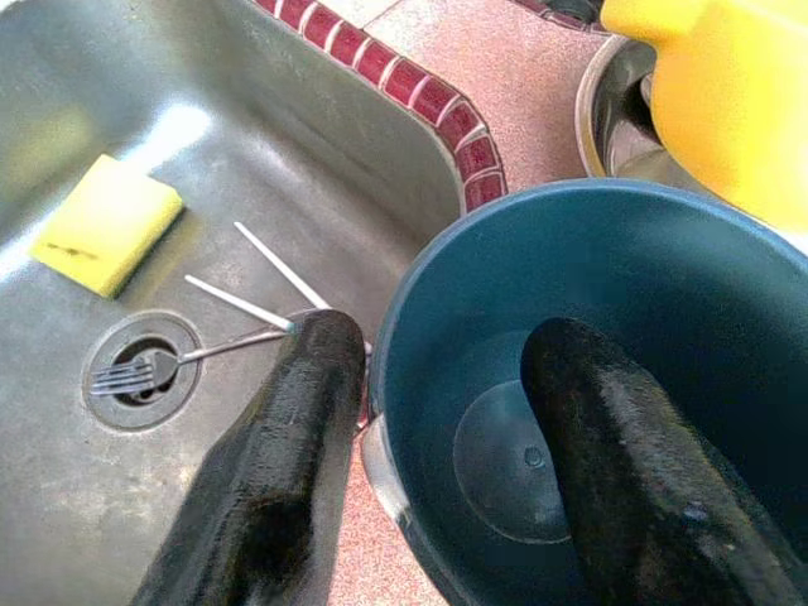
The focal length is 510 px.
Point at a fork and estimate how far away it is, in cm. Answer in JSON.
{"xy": [139, 370], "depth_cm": 36.1}
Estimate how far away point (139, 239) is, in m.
0.372
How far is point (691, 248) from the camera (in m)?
0.097
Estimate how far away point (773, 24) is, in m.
0.114
